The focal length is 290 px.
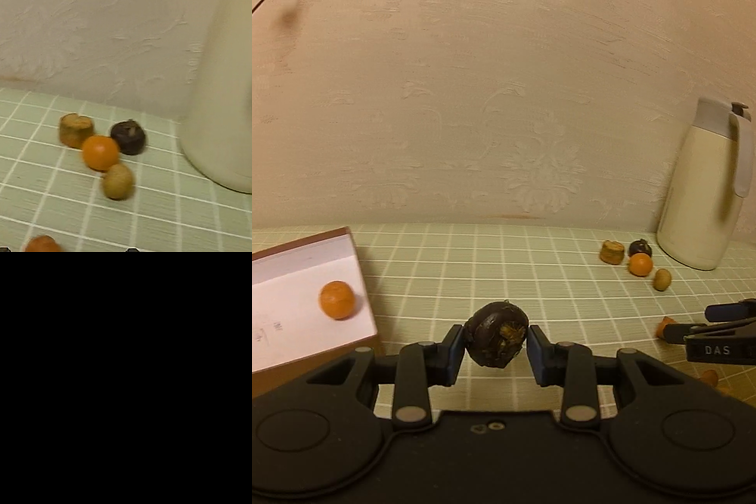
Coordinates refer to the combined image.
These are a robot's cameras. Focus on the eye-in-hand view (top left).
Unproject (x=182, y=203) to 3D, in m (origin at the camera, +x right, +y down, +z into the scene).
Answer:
(0.052, 0.067, 0.255)

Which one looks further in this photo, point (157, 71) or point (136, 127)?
point (157, 71)

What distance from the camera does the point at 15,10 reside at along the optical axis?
349 mm

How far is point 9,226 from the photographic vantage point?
7.68 inches

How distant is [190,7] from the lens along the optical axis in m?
0.336

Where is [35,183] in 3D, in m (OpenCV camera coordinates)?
(-0.076, 0.048, 0.238)

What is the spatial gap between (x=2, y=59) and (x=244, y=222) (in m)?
0.356

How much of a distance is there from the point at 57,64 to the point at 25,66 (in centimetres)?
4.5

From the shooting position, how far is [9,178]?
0.236 meters

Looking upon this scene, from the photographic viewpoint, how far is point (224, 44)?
0.251m

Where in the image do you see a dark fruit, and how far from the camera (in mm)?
[128,135], 292 mm

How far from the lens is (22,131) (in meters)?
0.297

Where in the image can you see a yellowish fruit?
(118, 181)

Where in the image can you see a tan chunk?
(76, 129)

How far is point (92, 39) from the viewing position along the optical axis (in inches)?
14.34

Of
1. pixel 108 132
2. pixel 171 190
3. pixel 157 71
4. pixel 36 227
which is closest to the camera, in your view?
pixel 36 227

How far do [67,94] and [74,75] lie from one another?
0.029 meters

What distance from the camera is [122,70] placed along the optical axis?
15.03 inches

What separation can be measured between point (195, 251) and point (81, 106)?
8.72 inches

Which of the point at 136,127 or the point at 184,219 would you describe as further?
the point at 136,127
